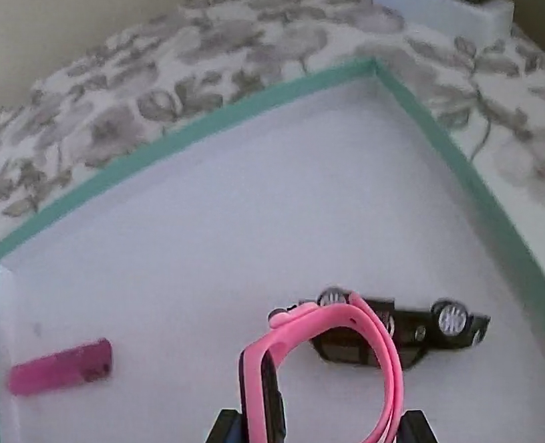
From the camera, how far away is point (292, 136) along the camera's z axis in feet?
0.813

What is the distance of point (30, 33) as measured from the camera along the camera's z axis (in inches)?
17.22

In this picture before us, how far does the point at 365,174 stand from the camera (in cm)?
21.9

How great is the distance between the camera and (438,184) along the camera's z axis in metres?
0.204

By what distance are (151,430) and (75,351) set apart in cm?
6.3

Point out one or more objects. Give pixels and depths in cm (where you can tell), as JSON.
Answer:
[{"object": "purple stick", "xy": [61, 369], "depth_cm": 19.6}, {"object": "pink wristband watch", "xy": [329, 395], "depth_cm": 16.1}, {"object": "black toy car", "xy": [402, 333]}]

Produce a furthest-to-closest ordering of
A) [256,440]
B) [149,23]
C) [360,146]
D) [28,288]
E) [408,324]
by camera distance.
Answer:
[149,23], [28,288], [360,146], [408,324], [256,440]

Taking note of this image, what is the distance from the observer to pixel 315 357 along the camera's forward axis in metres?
0.172

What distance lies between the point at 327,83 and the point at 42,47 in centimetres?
43.4

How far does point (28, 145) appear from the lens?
0.367m

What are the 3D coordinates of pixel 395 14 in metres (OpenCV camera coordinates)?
(0.098, -0.184, 0.313)

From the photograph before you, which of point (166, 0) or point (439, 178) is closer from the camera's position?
point (439, 178)

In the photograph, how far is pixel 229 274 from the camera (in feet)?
0.680

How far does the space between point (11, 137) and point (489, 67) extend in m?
0.471

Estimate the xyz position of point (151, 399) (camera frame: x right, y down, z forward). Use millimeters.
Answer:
(-61, 84, 182)

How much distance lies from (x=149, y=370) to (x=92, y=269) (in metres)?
0.083

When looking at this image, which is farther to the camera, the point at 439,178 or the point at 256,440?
the point at 439,178

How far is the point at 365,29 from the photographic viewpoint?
0.306 meters
